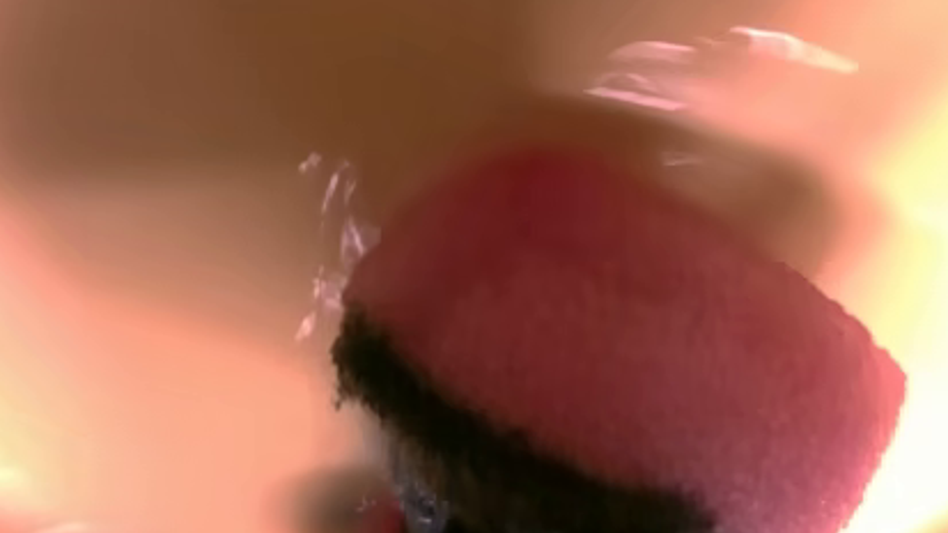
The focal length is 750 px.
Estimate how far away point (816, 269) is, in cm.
8.5
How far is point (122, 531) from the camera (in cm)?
11.1
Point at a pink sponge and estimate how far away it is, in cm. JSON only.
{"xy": [581, 313], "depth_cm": 6.7}
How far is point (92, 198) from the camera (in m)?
0.075
